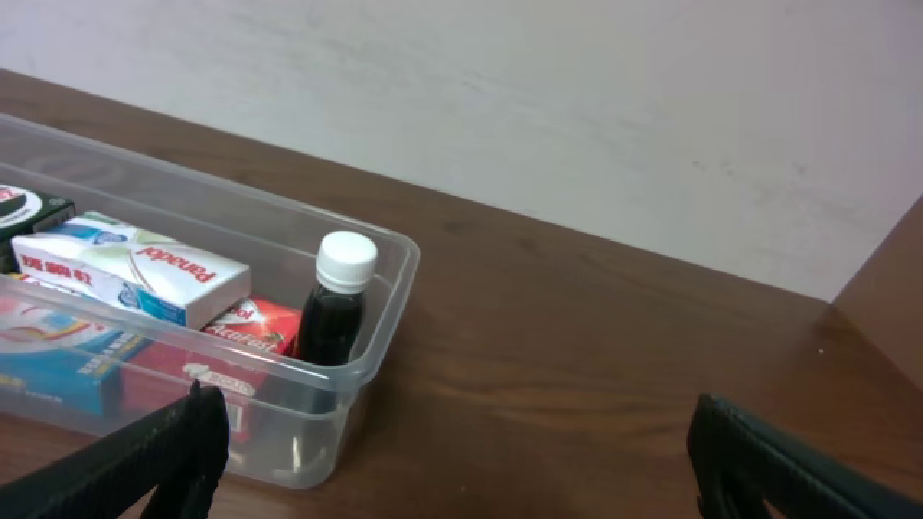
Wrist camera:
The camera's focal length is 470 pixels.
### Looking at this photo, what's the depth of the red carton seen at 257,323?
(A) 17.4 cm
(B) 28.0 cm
B

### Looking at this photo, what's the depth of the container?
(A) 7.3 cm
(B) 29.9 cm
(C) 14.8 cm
B

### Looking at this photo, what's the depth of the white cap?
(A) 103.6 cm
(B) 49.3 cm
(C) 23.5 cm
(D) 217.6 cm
C

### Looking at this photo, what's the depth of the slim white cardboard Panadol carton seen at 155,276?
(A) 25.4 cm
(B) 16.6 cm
A

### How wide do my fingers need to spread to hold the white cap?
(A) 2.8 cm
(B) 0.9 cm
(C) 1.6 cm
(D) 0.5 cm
A

